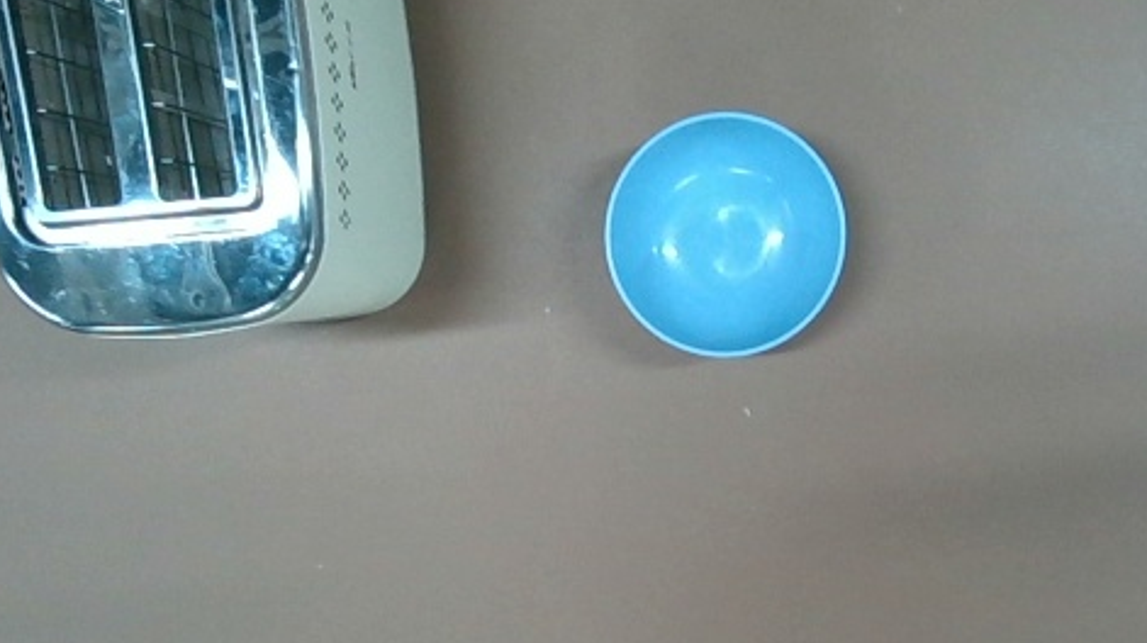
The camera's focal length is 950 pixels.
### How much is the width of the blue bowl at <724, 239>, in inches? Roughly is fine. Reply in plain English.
In reality, the blue bowl at <724, 239> is 5 inches wide.

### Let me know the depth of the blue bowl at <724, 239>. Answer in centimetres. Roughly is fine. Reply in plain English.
The blue bowl at <724, 239> is at a depth of 57 centimetres.

